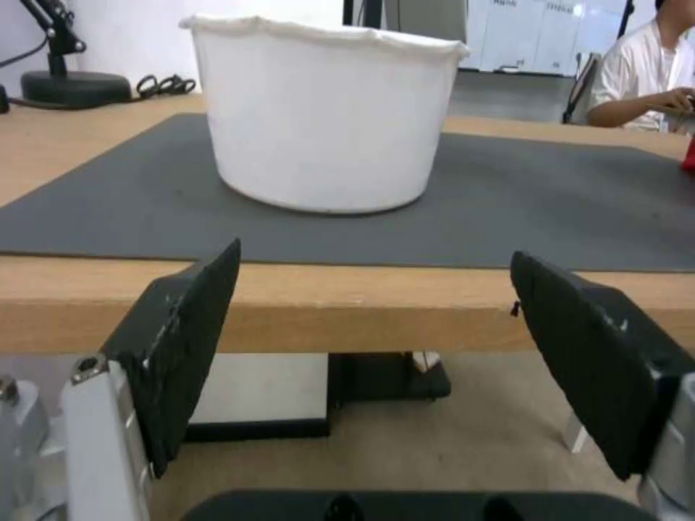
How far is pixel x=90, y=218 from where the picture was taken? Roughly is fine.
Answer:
It's roughly 0.24 m from the lens.
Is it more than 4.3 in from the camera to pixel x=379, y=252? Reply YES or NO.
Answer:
YES
